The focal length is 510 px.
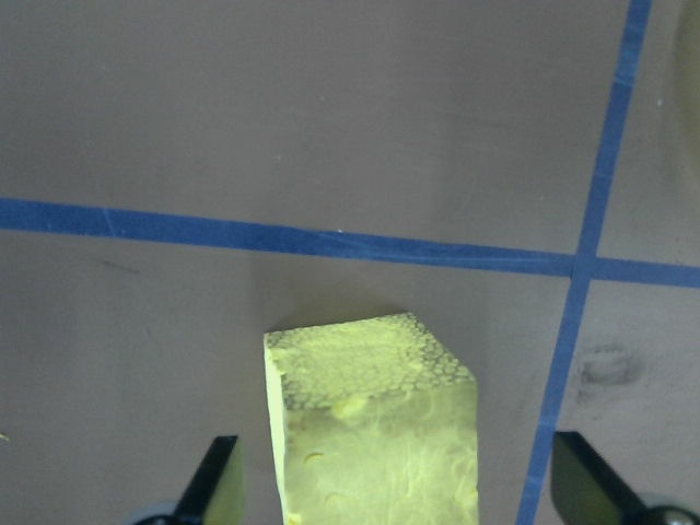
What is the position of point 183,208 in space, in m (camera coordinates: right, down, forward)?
(-0.060, -0.018, 0.176)

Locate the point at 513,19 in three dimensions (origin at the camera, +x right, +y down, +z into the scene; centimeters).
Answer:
(5.9, -9.0, 18.8)

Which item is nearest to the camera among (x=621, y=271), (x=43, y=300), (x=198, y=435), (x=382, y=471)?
(x=382, y=471)

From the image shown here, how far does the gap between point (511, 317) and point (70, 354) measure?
6.75 inches

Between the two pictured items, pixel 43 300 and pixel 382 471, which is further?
pixel 43 300

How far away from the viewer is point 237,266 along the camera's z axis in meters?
0.18

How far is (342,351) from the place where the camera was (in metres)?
0.17

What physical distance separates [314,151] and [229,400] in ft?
0.33

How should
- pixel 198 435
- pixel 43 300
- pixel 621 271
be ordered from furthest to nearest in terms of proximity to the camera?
pixel 621 271 → pixel 198 435 → pixel 43 300

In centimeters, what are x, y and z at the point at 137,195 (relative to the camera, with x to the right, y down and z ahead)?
(-7.4, -2.2, 17.2)

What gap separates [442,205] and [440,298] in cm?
3.8

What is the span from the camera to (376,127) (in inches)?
7.30

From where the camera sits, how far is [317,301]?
195 mm

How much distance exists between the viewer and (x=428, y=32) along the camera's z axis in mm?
182

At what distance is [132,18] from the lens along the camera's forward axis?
160 millimetres

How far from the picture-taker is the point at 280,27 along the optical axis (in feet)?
0.56

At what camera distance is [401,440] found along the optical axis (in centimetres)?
14.6

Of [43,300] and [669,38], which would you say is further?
[669,38]

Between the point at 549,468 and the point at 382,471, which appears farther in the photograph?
the point at 549,468

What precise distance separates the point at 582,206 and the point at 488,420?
0.334ft

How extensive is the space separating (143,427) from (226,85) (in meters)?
0.13

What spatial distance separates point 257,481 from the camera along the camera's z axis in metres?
0.20

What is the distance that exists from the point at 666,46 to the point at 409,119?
0.11m
